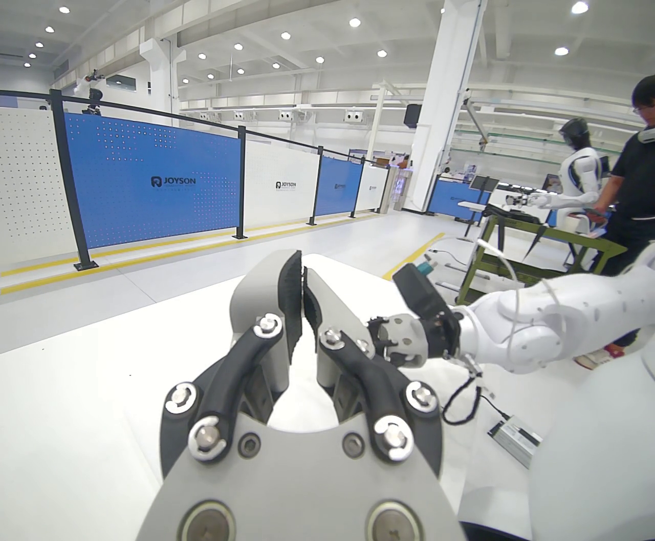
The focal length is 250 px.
how far away is the point at 290,75 from the camera in this shot
Tell me briefly.
6.39m or so.
Depth of the grey box at 515,439 from the viewer? Tell me briefly.
0.95m, roughly.
How much distance separates the camera from the point at 288,80? Tell me briefly.
Its depth is about 6.44m.
In terms of distance to the camera, which is greater: the point at 156,180 or the point at 419,337? Tell me briefly.
The more distant is the point at 156,180.
What's the spatial distance between the point at 156,180 and the grey box at 515,439? Tell me briefly.
Somewhere around 2.75m.
Of the two, the point at 543,332 and the point at 91,154, which one is farther back? Tell me briefly.
The point at 91,154, I'd say.
